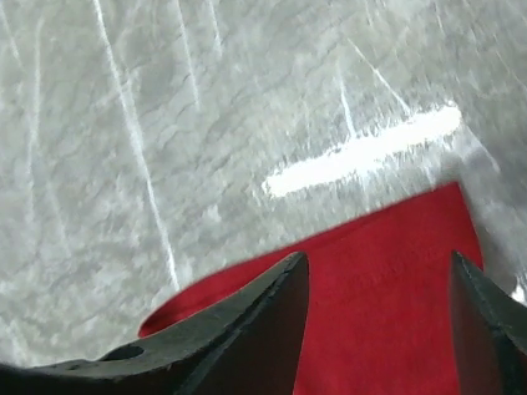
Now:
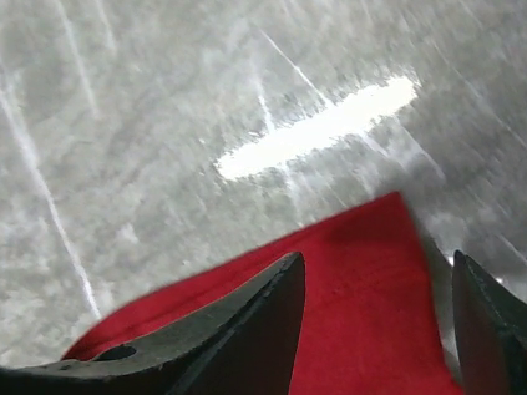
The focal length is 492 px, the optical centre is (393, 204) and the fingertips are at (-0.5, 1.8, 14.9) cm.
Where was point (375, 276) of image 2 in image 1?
[432, 257]
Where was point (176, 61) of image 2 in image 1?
[272, 63]
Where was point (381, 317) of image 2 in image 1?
[435, 294]
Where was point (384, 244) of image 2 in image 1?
[441, 229]
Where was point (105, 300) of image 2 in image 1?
[185, 274]
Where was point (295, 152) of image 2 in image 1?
[369, 144]
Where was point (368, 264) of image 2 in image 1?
[426, 246]
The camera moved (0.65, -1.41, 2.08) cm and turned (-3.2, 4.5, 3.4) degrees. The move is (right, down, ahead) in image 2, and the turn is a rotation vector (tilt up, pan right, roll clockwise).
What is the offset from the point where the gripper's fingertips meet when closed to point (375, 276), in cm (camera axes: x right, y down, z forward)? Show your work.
Match in image 1: (432, 257)
Lens distortion: small
Corrected for the turn = (432, 257) rotated by (3.2, -4.5, -3.4) degrees = (395, 228)
Disparity in y = 228 - 276 = -48 px
Pixels from centre = 228 - 204 = 24 px
Depth = (focal length * move down - pixels from centre * move ahead) / disparity = (492 * (-1.41) - 24 * 2.08) / (-48) = (-693.72 - 49.92) / (-48) = -743.64 / (-48) = 15.5 cm
Right of the camera = (x - centre x) * depth / focal length = (375 - 393) * 15.5 / 492 = -0.6 cm
Down from the camera = (y - centre y) * depth / focal length = (276 - 204) * 15.5 / 492 = 2.3 cm
From the fingertips = (right, down, depth) - fingertips = (-0.6, 2.3, 15.5) - (-0.5, 1.8, 14.9) = (-0.1, 0.5, 0.6) cm
If I closed now, would that point be between the fingertips? yes
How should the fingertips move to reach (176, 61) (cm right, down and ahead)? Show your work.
Match in image 1: (272, 63)
Lens distortion: small
Corrected for the turn = (272, 63) rotated by (3.2, -4.5, -3.4) degrees = (218, 38)
Disparity in x = 218 - 176 = 42 px
Pixels from centre = 218 - 393 = -175 px
Depth = (focal length * move right - pixels from centre * move ahead) / disparity = (492 * 0.65 - (-175) * 2.08) / 42 = (319.8 - (-364)) / 42 = 683.8 / 42 = 16.3 cm
Right of the camera = (x - centre x) * depth / focal length = (176 - 393) * 16.3 / 492 = -7.2 cm
Down from the camera = (y - centre y) * depth / focal length = (61 - 204) * 16.3 / 492 = -4.7 cm
From the fingertips = (right, down, depth) - fingertips = (-7.2, -4.7, 16.3) - (-0.5, 1.8, 14.9) = (-6.7, -6.5, 1.4) cm
If I closed now, would that point be between the fingertips? no
